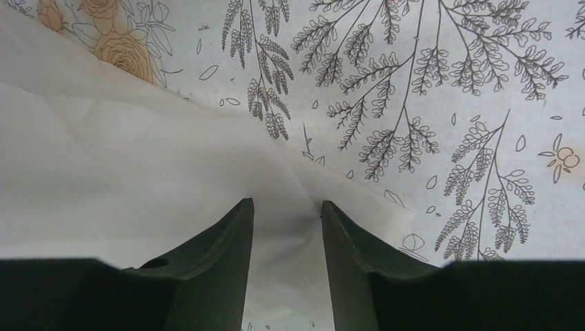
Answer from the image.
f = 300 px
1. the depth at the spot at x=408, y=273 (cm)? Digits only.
6.5
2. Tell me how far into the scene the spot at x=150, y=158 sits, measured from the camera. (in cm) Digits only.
16.9
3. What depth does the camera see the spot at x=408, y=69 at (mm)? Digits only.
124
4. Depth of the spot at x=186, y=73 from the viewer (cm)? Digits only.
15.6
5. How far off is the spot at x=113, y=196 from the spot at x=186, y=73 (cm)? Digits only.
9.1
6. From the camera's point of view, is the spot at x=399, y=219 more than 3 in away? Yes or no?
Yes
